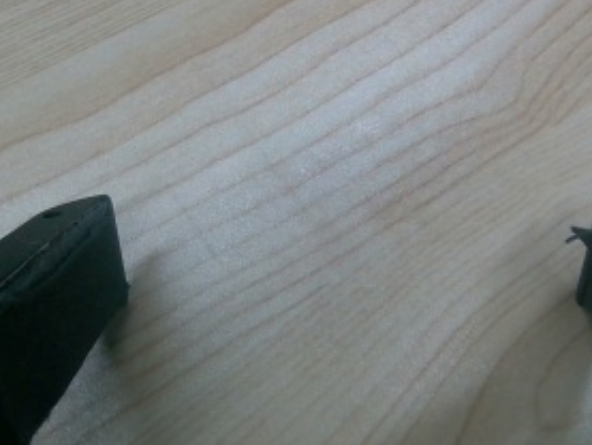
From the camera, point (x=357, y=118) is more distant than point (x=221, y=396) by 0.9 inches.
The actual distance between point (x=221, y=396) and point (x=552, y=185) is close to 3.4 inches.
Point (x=484, y=52) and point (x=492, y=129) are 0.9 inches apart.
The range from the camera to point (x=447, y=247) is 3.9 inches.
The z-distance from the camera to point (x=360, y=43) is 4.7 inches.
Point (x=492, y=129) appears at a camera distance of 4.3 inches.
